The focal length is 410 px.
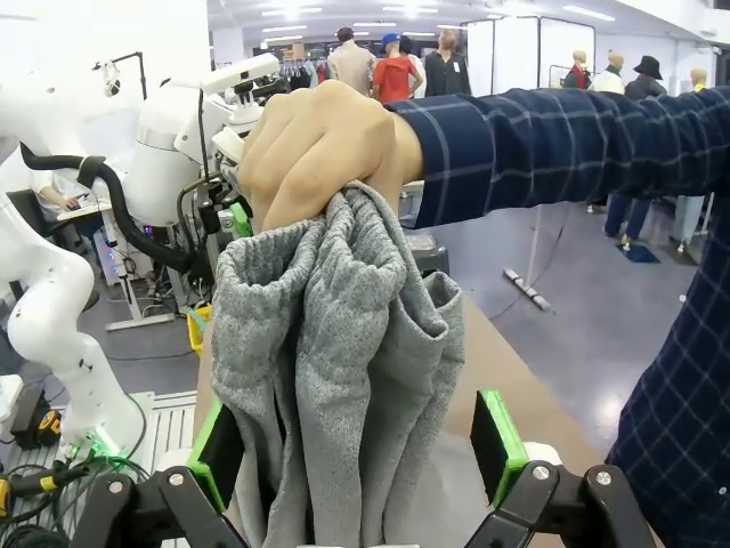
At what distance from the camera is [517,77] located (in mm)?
4699

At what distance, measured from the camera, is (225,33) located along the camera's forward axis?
509.3 centimetres

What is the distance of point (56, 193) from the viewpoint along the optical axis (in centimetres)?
190.9

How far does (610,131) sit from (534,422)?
46.4cm

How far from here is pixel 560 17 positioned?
4145 mm

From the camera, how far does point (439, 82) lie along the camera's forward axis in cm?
394.4

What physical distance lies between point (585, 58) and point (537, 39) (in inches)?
50.42

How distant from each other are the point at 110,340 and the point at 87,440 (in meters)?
1.910

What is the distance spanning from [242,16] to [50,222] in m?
4.667

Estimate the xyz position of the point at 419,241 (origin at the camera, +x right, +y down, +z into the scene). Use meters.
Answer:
(0.289, -0.244, 2.194)

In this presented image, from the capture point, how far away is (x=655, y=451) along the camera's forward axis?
45.7 cm

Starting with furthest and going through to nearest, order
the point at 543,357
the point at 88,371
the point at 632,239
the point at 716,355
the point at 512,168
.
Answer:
the point at 632,239 → the point at 543,357 → the point at 88,371 → the point at 716,355 → the point at 512,168

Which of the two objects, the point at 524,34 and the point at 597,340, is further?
the point at 524,34

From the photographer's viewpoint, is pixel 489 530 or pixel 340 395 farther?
pixel 340 395

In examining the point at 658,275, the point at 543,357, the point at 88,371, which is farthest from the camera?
the point at 658,275

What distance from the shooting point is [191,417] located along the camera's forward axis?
824 mm

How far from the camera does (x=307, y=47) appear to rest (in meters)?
5.294

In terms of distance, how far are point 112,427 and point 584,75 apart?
430.9cm

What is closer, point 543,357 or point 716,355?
point 716,355

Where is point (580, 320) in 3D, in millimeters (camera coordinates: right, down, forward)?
(1250, 191, 2191)

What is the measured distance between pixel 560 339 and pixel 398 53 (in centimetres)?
296.2

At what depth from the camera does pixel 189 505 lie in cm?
8.5

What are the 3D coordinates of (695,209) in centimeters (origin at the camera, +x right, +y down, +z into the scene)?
(266.1, -62.7, 254.6)
